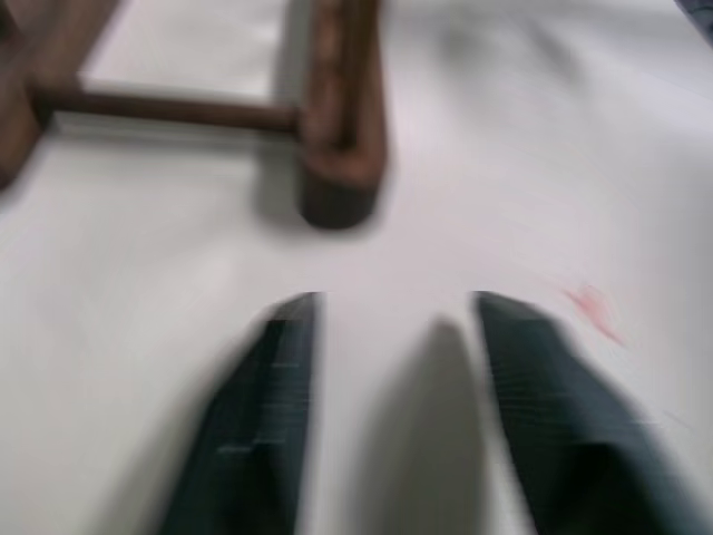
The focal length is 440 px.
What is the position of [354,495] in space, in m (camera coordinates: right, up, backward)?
(0.000, -0.044, -0.085)

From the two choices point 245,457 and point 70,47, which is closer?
point 245,457

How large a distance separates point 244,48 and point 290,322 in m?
0.129

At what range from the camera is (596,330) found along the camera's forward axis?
0.379ft

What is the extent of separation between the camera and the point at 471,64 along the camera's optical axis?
7.23 inches

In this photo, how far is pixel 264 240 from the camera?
119mm

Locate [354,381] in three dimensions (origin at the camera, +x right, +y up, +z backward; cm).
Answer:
(0.0, -2.5, -9.8)

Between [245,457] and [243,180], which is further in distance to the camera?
[243,180]

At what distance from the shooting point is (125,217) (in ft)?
0.384

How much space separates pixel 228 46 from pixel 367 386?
143mm

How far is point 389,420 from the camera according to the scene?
9.5cm

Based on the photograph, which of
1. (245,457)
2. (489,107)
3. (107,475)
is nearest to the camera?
(245,457)

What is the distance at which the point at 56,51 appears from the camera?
135mm

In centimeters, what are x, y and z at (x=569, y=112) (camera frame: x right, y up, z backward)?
(8.5, 6.3, -17.4)

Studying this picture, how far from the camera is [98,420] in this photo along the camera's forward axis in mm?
88

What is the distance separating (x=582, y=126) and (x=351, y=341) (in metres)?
0.132

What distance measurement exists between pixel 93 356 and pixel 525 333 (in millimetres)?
91

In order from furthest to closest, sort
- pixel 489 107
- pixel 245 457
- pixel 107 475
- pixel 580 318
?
pixel 489 107 → pixel 580 318 → pixel 107 475 → pixel 245 457

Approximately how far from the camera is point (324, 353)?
10.1 cm

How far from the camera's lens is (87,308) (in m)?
0.101

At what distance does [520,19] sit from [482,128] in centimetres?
9.9

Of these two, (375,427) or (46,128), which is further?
(46,128)

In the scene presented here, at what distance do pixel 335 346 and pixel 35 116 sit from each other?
0.352 feet
